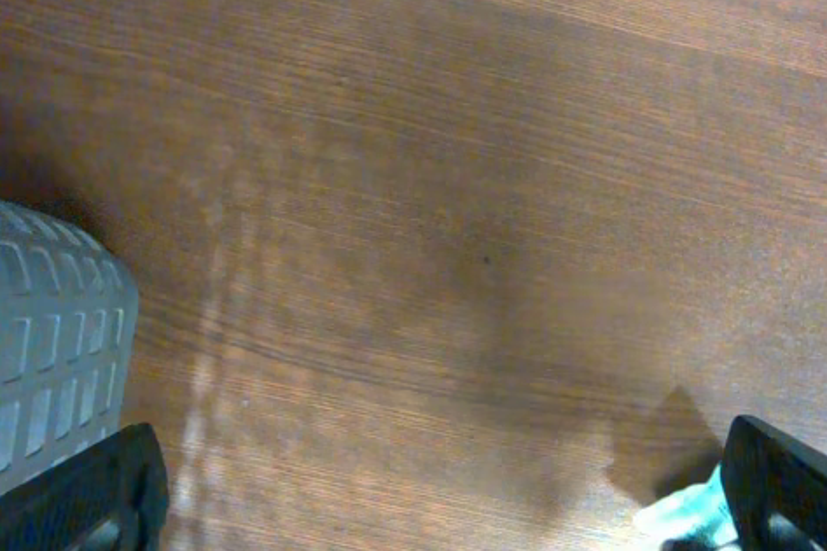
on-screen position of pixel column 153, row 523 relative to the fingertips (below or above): Below.
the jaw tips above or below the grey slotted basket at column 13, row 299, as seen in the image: Below.
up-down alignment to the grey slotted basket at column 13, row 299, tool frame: 44 millimetres down.
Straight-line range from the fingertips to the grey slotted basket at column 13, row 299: 216 millimetres.
